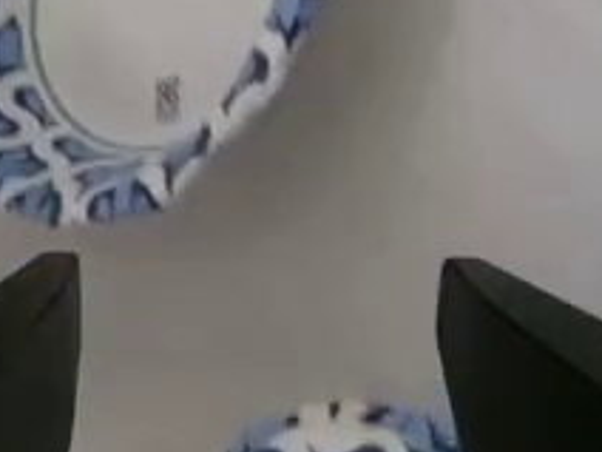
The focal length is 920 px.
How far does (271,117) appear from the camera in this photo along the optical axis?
0.33 metres

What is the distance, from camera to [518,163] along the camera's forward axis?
279 millimetres

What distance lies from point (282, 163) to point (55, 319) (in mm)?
238

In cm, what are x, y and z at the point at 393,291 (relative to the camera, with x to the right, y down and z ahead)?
(2.7, 1.9, 29.4)

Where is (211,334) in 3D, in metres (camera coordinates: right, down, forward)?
(-0.033, 0.037, 0.328)

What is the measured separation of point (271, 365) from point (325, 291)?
0.03 m

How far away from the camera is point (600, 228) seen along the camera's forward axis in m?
0.26

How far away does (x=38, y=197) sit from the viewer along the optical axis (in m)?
0.30

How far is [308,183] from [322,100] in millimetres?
29

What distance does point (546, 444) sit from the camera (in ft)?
0.29

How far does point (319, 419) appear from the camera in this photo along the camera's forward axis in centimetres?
23.3

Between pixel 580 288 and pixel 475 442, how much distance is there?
0.17m

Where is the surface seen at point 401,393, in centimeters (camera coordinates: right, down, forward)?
(2.8, 4.9, 28.8)

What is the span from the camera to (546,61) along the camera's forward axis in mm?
278

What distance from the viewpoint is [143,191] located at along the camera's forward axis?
0.931ft

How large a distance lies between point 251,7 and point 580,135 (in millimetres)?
125

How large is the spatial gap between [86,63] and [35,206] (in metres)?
0.08

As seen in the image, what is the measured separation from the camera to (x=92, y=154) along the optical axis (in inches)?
13.06
